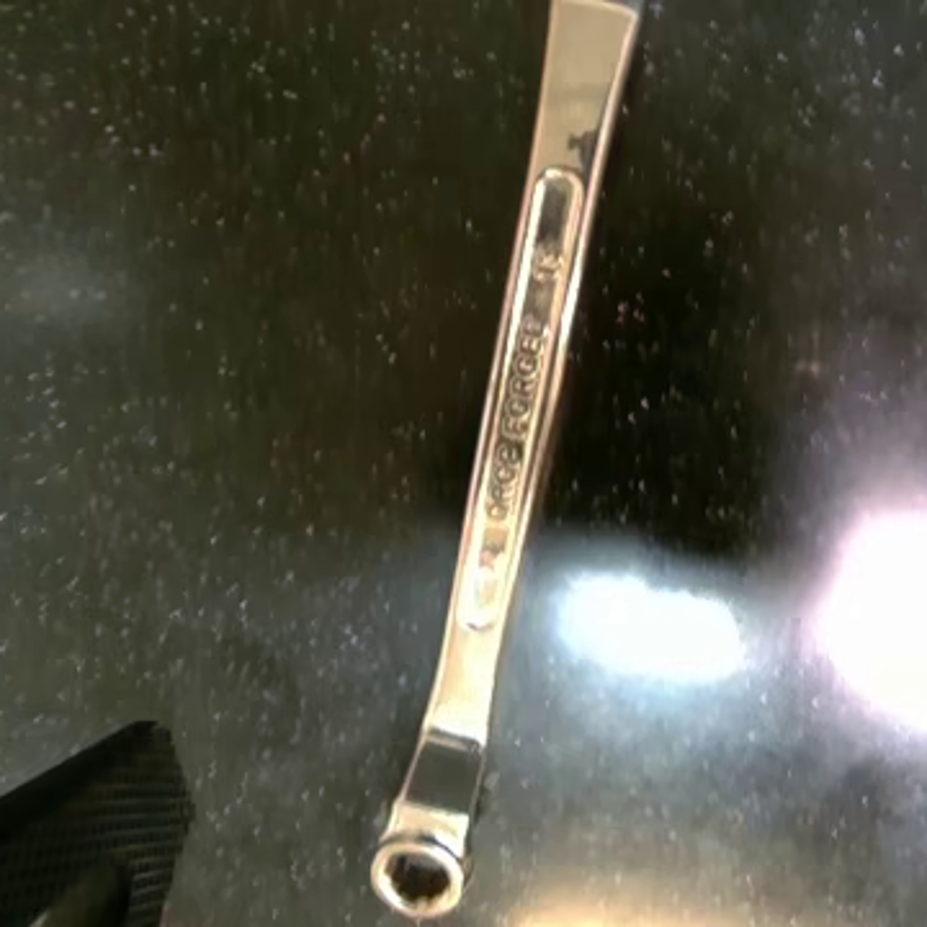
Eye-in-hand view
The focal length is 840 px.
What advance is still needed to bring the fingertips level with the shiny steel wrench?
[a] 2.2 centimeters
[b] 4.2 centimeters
b
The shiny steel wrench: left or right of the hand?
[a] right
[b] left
b
